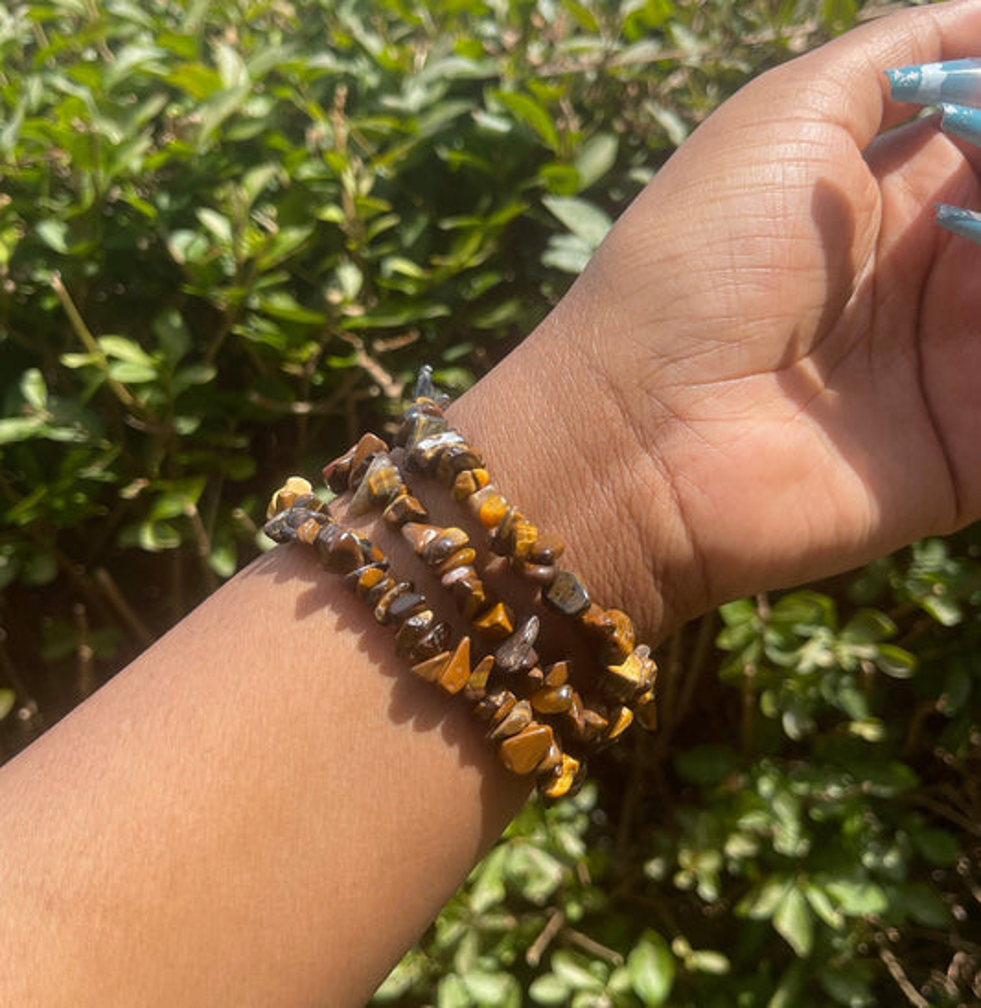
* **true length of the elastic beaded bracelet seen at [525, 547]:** 70 mm
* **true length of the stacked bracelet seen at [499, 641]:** 68 mm
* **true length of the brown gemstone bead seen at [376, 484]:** 11 mm
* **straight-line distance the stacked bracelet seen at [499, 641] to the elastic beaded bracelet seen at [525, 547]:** 17 mm
